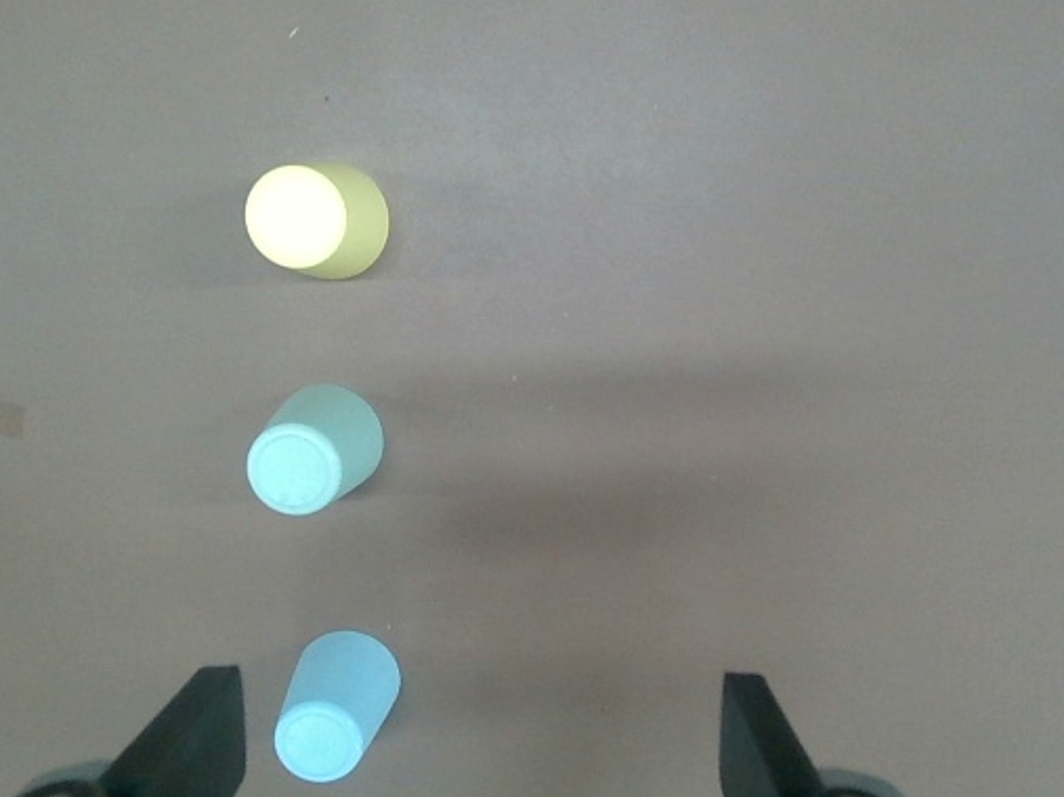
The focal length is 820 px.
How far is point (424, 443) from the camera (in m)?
0.559
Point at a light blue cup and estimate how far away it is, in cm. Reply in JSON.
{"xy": [345, 680], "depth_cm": 53.6}
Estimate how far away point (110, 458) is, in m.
0.560
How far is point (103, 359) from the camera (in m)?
0.547
